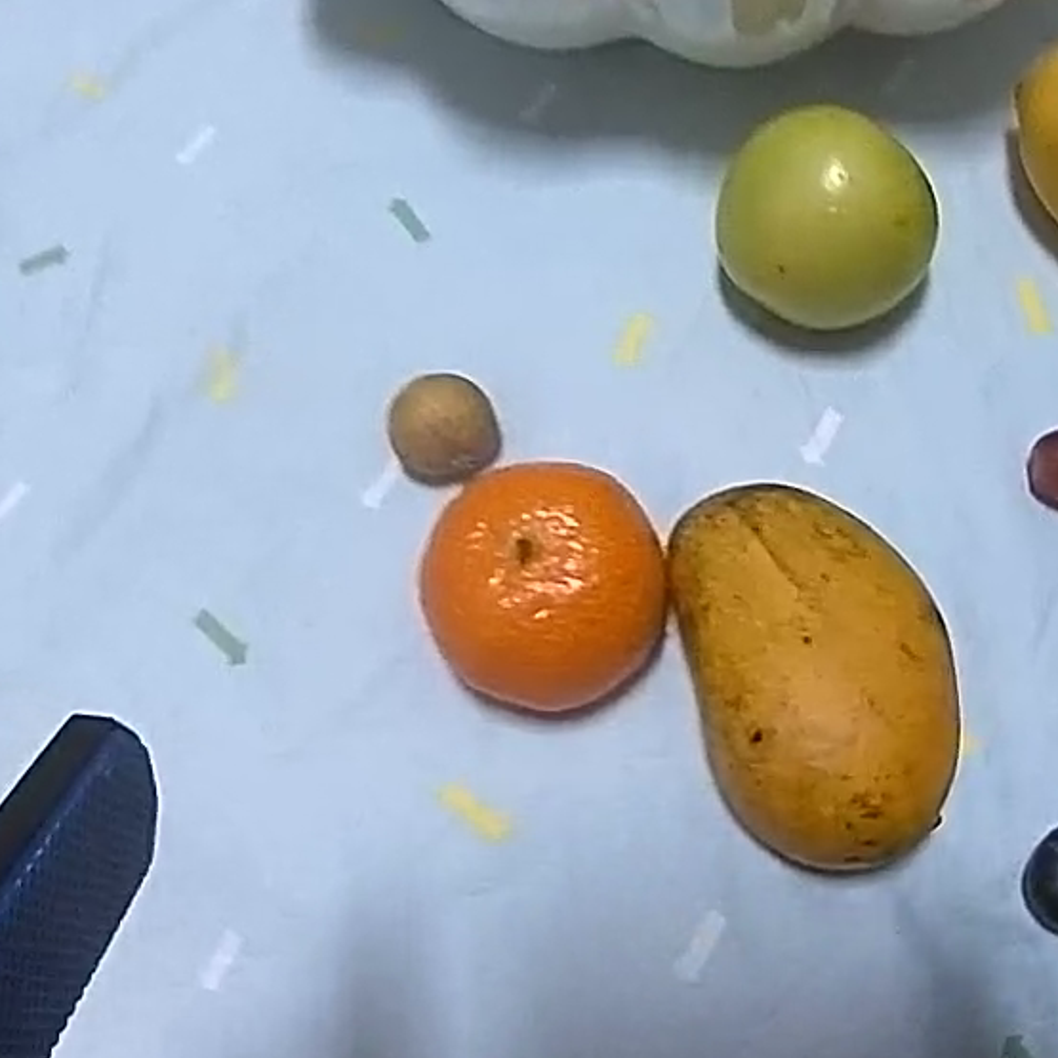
- Does the mango lie within pixel columns 0 to width / 2?
- No
- In a left-to-right mirrored copy of this picture, which half holds the mango: right or left?
- Left
- To crop away whatever lies beyond the tangerine seen at (544, 582), on the side opposite the green apple, which edge of the image would you trim, left or right?
- Left
- To look directly at the green apple, should a person sharing the camera's viewpoint turn left or right?
- Right
